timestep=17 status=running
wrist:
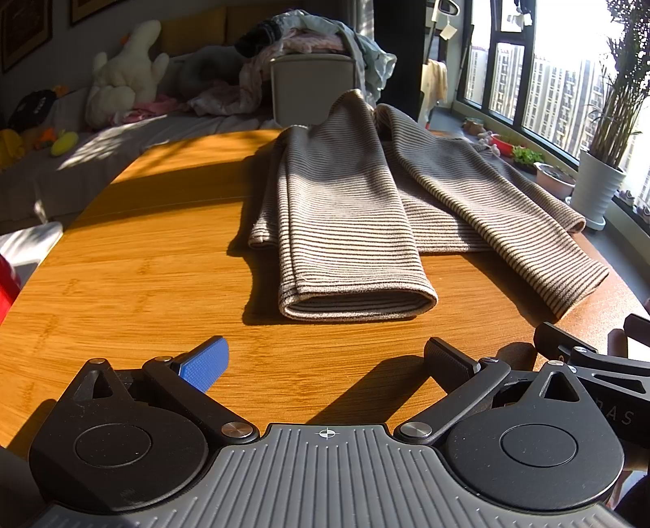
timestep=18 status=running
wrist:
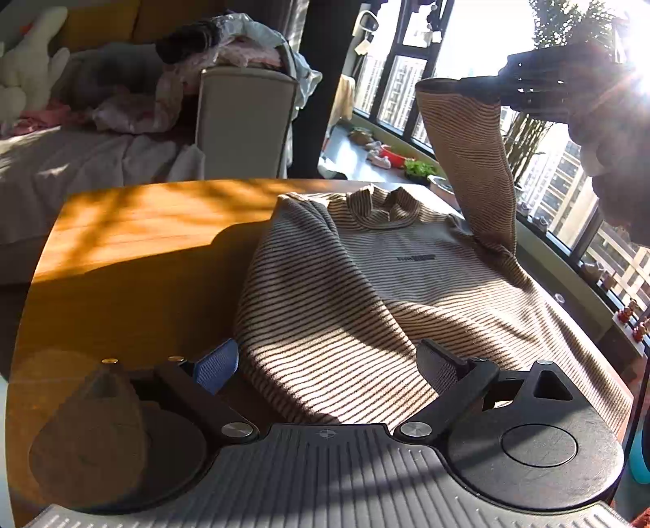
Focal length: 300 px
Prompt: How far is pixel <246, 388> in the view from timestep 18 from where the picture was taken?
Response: 162 mm

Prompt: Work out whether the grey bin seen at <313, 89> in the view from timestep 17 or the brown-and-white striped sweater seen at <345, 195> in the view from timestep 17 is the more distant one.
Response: The grey bin

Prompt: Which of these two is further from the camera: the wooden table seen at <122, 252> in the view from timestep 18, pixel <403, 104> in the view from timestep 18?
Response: Pixel <403, 104> in the view from timestep 18

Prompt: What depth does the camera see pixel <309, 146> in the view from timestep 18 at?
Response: 1323 mm

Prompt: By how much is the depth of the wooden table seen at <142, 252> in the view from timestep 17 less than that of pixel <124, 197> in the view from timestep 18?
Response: 74 mm

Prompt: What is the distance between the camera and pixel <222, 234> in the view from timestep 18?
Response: 284 mm

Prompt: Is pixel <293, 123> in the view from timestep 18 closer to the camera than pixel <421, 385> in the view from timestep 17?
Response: No

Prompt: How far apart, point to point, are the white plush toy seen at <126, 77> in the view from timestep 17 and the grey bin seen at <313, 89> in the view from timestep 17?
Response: 1044 mm

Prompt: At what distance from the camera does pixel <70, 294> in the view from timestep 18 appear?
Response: 175 mm

